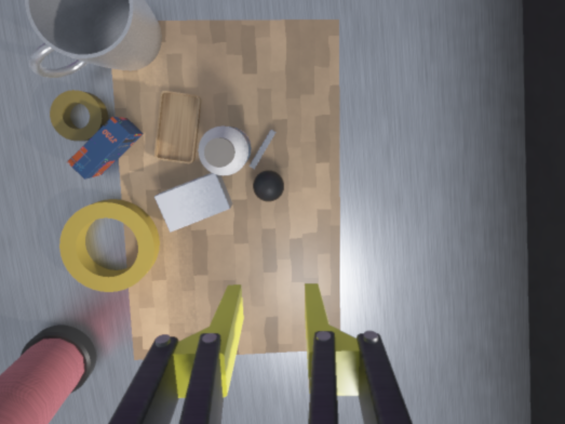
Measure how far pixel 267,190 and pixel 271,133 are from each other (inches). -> 3
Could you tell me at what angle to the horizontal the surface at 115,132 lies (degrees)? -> 0
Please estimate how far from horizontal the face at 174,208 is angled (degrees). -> 0
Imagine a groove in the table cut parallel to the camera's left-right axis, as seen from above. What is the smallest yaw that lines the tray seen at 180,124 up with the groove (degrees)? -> 82
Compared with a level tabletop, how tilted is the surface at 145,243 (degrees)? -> 0
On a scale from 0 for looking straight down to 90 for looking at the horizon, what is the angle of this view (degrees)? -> 12
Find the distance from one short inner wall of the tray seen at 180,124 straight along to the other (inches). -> 3
